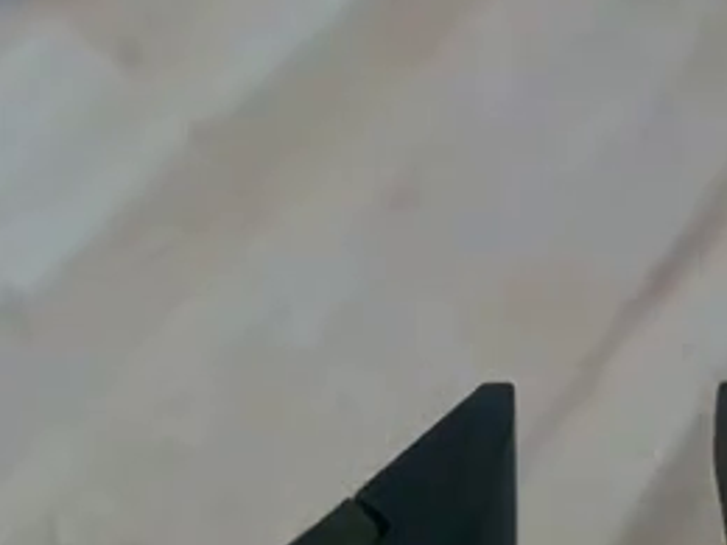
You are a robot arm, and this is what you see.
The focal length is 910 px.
Determine whether pixel [479, 333] is positioned at a distance of less than 30 cm from the camera.
(1) No
(2) Yes
Answer:
1
Depth estimate for pixel [434, 233], please.
(1) 12.3 cm
(2) 25.9 cm
(3) 17.8 cm
(4) 37.7 cm
Answer:
4
Please determine how far apart pixel [434, 233] and pixel [479, 333] are.
(1) 4.7 cm
(2) 39.1 cm
(3) 19.3 cm
(4) 9.6 cm
Answer:
1
Estimate how far from the lens pixel [658, 15] is.
(1) 85.5 cm
(2) 41.4 cm
Answer:
2
If I drew a straight line from pixel [339, 230] to pixel [317, 426], how long would it be?
(1) 4.0 cm
(2) 5.7 cm
(3) 8.1 cm
(4) 11.6 cm
Answer:
3
From pixel [197, 420], how far is pixel [596, 426]?
(1) 22.9 cm
(2) 15.1 cm
(3) 6.5 cm
(4) 9.9 cm
Answer:
2
Give me the depth of pixel [339, 230].
(1) 73.9 cm
(2) 38.1 cm
(3) 19.6 cm
Answer:
2
What's the distance from my viewpoint to pixel [596, 426]?
(1) 20.9 cm
(2) 55.8 cm
(3) 34.2 cm
Answer:
3
